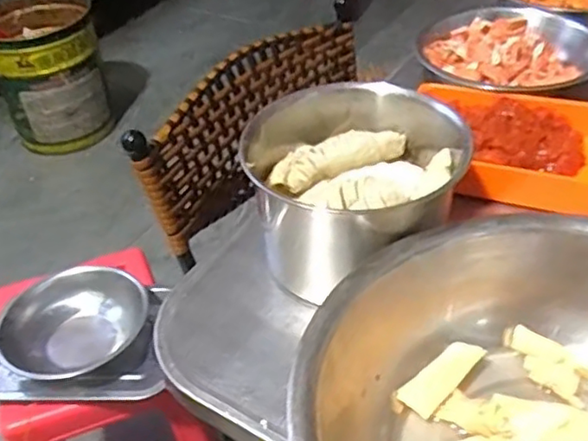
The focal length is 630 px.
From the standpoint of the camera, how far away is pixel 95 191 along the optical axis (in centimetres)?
146.3

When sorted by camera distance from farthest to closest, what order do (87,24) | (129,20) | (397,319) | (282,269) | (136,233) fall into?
(129,20), (87,24), (136,233), (282,269), (397,319)

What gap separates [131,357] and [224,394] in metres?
0.339

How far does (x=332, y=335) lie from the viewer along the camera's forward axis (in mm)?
362

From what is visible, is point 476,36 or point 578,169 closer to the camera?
point 578,169

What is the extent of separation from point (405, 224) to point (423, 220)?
0.014m

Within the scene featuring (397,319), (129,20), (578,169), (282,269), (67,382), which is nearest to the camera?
(397,319)

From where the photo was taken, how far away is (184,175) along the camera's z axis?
66.7 cm

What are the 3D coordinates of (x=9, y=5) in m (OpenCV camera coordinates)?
(-0.731, -0.552, 1.602)

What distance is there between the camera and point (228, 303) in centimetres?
48.5

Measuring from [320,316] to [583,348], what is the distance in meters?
0.182

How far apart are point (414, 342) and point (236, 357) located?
0.126 m

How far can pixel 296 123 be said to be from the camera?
20.51 inches

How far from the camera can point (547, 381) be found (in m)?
0.404

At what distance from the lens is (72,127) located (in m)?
1.581

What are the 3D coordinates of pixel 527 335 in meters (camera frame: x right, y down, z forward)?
(0.155, 0.077, 0.425)

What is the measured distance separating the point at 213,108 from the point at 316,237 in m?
0.280

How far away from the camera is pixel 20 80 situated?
1465 millimetres

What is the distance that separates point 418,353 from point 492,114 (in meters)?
0.273

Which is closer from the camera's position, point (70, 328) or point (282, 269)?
point (282, 269)

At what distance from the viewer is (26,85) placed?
1.489 meters

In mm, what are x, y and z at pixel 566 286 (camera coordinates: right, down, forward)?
(178, 44, 423)

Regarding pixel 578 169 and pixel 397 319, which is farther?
pixel 578 169
